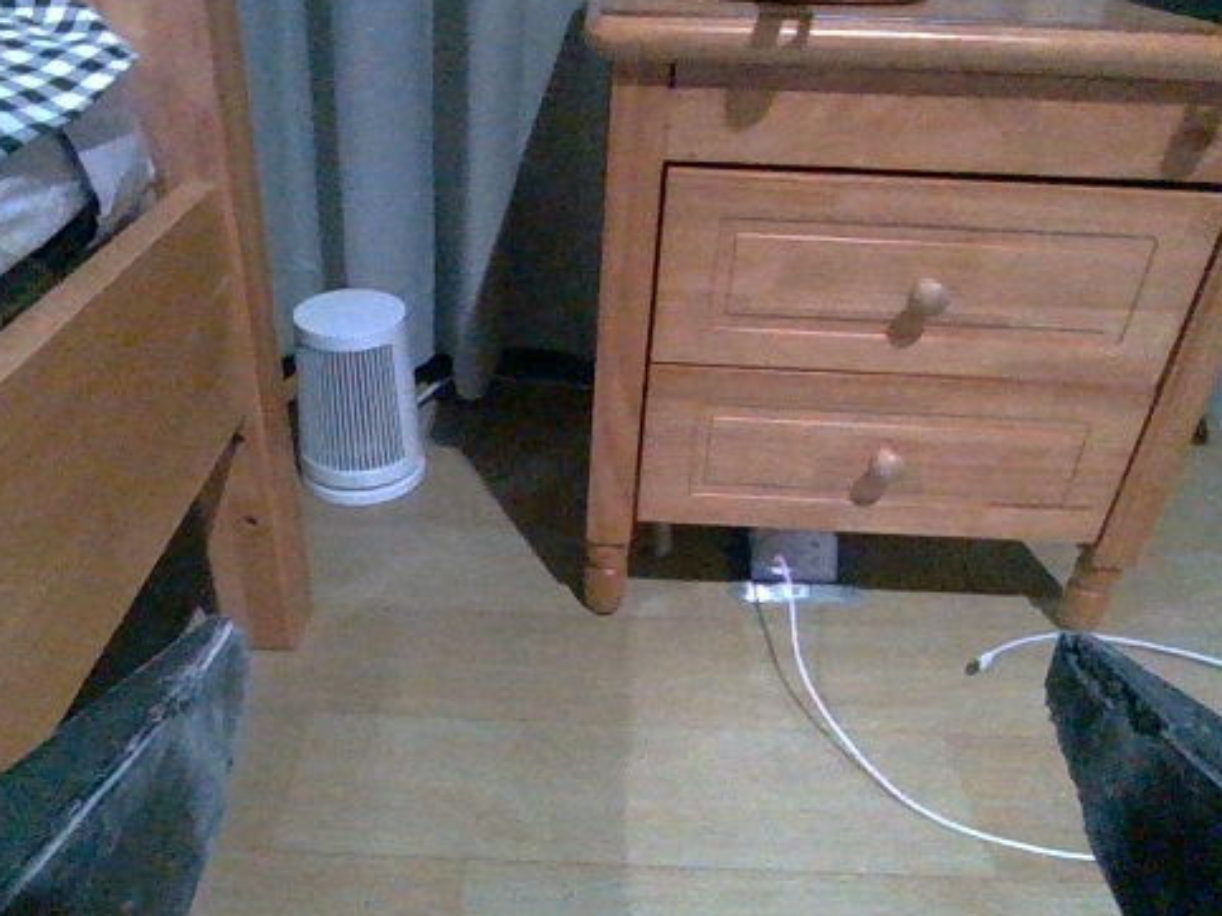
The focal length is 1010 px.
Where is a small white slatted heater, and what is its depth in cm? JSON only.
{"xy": [363, 459], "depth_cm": 99.5}
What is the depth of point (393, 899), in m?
0.67
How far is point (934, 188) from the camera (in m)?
0.68
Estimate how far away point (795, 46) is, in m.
0.62
